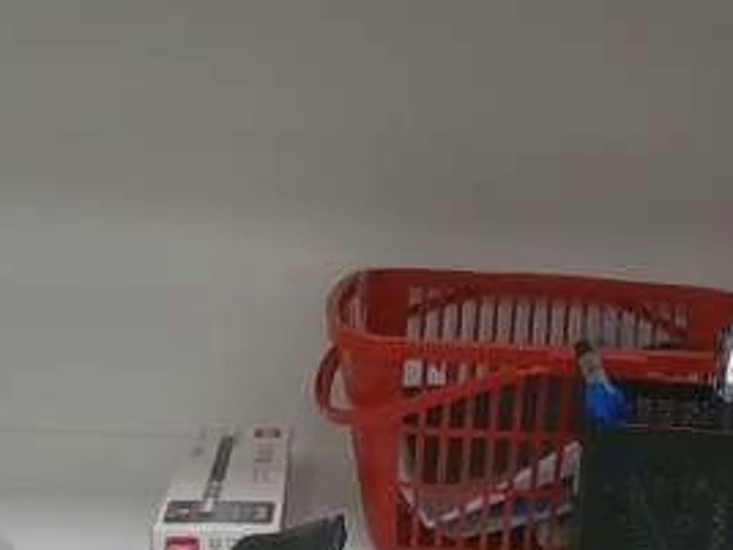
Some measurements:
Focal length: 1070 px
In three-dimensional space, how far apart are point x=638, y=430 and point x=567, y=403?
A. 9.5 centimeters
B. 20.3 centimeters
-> A. 9.5 centimeters
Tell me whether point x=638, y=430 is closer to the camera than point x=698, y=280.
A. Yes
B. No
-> A. Yes
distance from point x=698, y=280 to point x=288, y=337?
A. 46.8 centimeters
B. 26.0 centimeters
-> B. 26.0 centimeters
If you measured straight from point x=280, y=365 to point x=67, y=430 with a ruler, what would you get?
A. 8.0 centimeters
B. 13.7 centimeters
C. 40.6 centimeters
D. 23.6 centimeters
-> B. 13.7 centimeters
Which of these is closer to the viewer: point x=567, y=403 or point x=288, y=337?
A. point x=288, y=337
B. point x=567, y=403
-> B. point x=567, y=403
